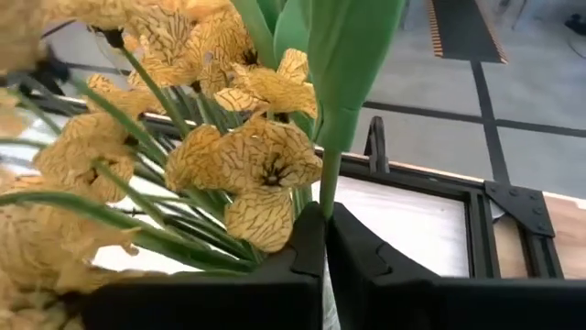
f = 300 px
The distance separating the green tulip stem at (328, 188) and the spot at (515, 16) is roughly 3.4 metres.
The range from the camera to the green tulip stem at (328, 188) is 0.1 metres.
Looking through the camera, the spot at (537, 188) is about 1.4 metres away.
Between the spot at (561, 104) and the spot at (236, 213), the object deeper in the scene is the spot at (561, 104).
